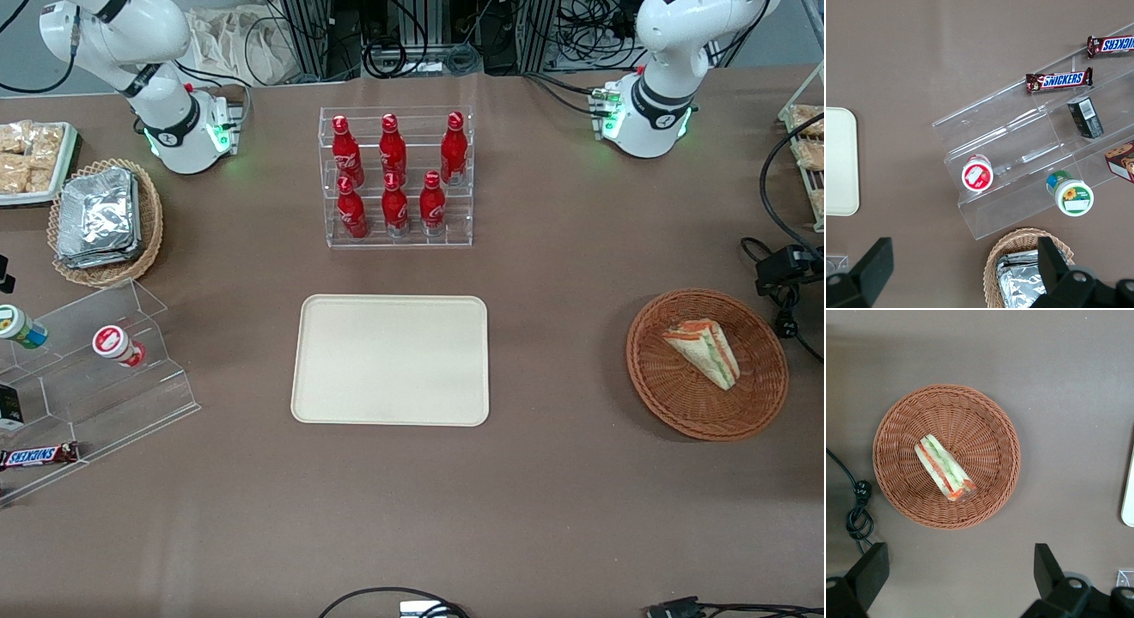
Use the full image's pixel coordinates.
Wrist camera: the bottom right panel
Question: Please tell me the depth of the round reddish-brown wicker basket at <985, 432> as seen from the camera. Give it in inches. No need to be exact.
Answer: Approx. 21 inches

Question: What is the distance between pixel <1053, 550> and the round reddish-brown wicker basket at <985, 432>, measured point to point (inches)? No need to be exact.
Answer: Approx. 13 inches

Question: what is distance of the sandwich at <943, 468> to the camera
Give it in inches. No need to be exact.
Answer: Approx. 18 inches

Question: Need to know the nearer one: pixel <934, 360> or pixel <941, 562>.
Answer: Pixel <934, 360>

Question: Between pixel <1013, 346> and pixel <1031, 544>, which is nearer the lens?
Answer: Pixel <1013, 346>

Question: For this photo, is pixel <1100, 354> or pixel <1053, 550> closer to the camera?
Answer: Pixel <1100, 354>

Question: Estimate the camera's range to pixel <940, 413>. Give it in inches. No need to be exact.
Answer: Approx. 20 inches

